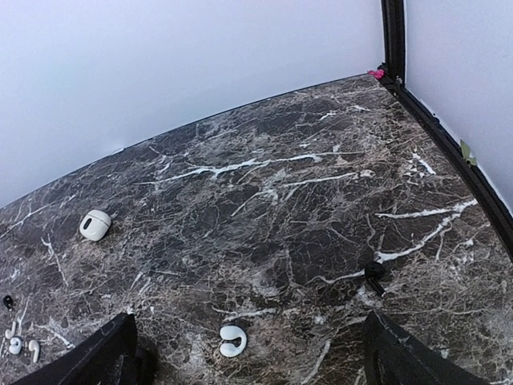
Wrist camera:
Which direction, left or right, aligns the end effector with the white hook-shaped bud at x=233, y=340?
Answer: That's left.
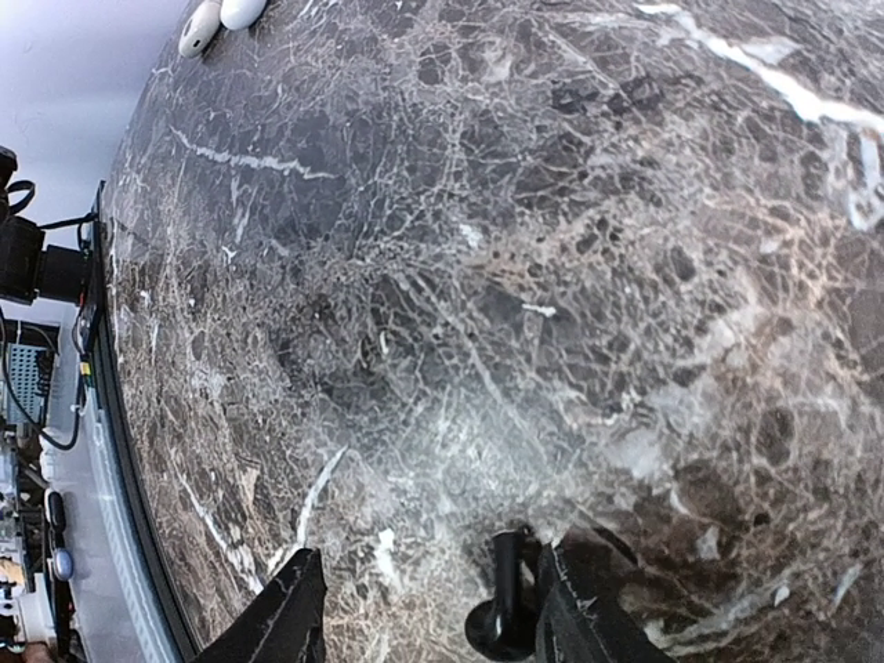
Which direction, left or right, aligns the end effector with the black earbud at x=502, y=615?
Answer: That's right.
